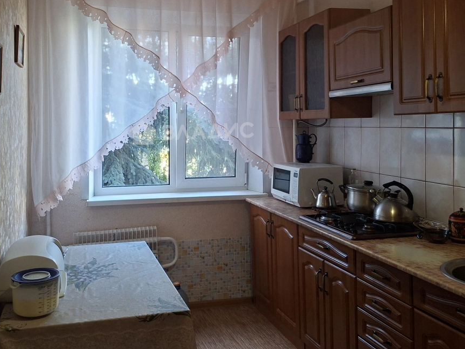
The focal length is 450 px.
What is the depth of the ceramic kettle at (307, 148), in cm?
363.5
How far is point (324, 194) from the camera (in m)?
3.097
